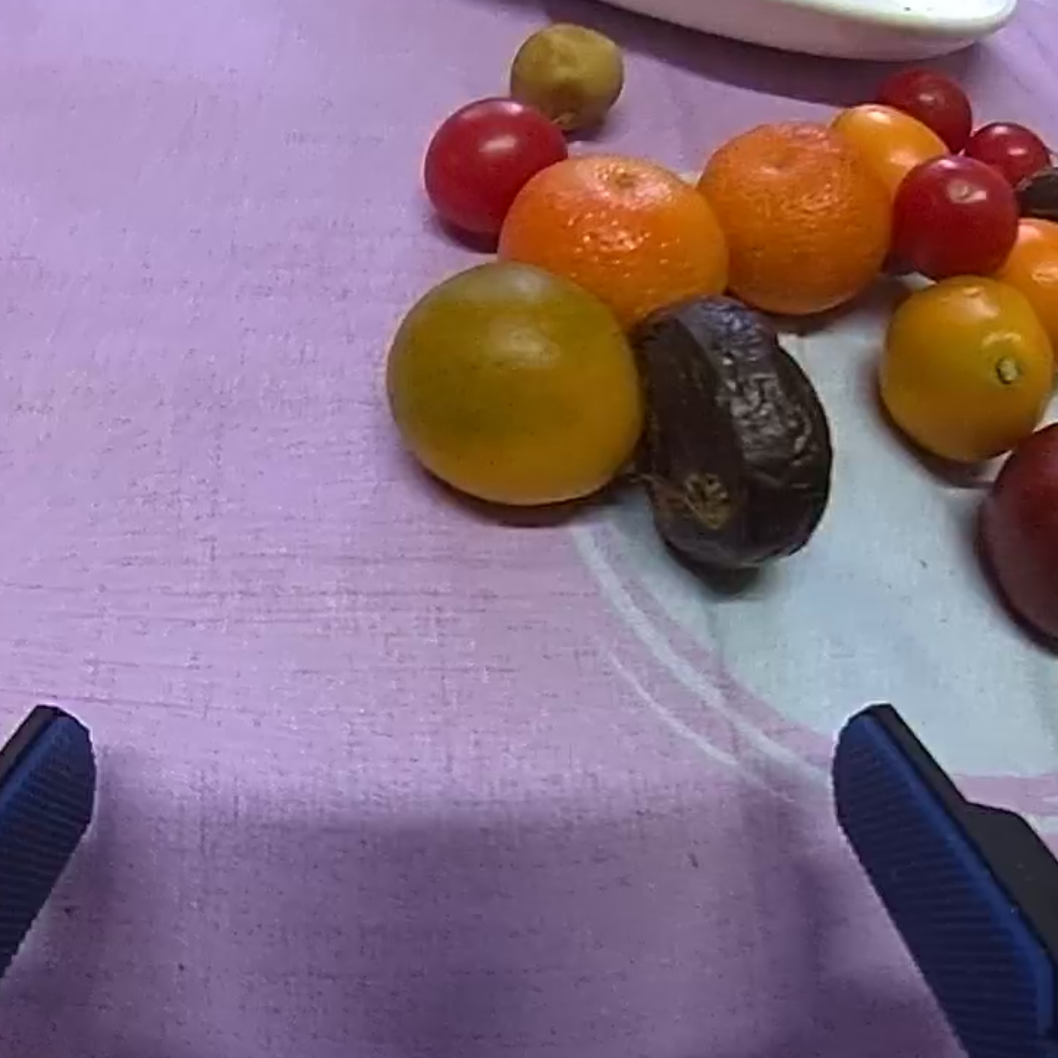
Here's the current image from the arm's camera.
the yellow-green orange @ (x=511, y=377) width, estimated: 3.8 centimeters
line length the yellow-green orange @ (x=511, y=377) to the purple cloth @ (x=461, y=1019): 9.2 centimeters
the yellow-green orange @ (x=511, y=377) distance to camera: 13.2 centimeters
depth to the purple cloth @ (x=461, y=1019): 10.7 centimeters
